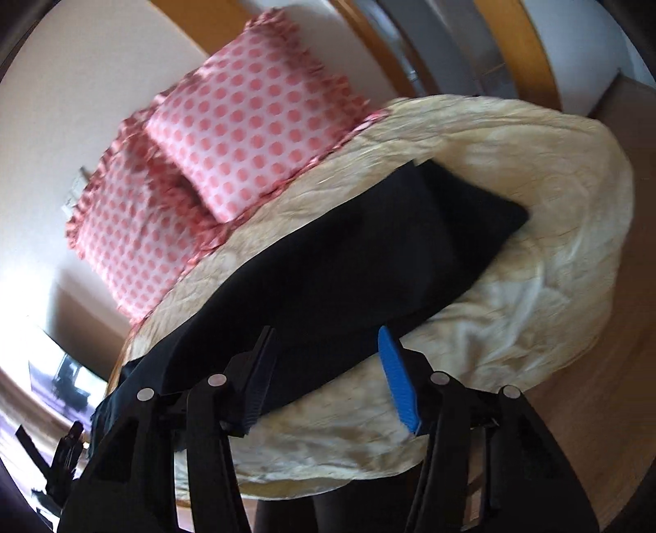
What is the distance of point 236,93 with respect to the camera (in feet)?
1.311

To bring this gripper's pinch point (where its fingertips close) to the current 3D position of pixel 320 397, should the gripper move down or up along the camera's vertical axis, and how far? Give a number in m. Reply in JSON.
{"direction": "down", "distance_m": 0.048}

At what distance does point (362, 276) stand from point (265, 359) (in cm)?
11.1

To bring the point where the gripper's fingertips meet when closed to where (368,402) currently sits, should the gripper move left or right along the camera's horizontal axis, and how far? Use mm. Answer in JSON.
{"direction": "right", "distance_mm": 23}

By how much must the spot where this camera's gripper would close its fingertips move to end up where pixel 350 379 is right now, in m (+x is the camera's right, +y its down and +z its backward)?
(0.013, 0.034, -0.017)

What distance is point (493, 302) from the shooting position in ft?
0.397

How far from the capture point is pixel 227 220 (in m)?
0.540

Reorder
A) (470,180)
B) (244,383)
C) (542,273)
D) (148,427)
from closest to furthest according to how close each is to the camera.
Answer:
(148,427), (244,383), (542,273), (470,180)

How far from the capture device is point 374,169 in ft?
0.994

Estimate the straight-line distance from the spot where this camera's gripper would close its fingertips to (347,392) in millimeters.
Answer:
45

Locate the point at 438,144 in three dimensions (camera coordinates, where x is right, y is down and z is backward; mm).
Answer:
(132, -145, -254)

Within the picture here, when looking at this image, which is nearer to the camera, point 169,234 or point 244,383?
point 244,383

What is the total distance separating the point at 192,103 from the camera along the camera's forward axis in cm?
39.9

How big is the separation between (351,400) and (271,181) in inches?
18.01

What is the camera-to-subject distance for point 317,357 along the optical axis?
0.546 feet

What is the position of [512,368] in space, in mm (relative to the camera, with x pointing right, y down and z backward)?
(91, 50, -93)

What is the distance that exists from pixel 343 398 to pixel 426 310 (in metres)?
0.075

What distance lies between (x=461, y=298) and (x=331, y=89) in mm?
523

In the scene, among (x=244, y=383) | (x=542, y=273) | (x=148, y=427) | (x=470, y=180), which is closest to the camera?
(x=148, y=427)

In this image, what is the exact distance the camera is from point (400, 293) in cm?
16.0

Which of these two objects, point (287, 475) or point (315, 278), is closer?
point (287, 475)

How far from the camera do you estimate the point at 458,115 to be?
10.62 inches

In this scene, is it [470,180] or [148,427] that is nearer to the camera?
[148,427]

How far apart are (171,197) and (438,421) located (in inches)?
26.71

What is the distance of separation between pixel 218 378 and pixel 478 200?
0.632ft

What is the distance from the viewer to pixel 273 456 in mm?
134

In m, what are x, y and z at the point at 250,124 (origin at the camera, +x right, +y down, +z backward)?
(-0.151, -0.281, -0.427)
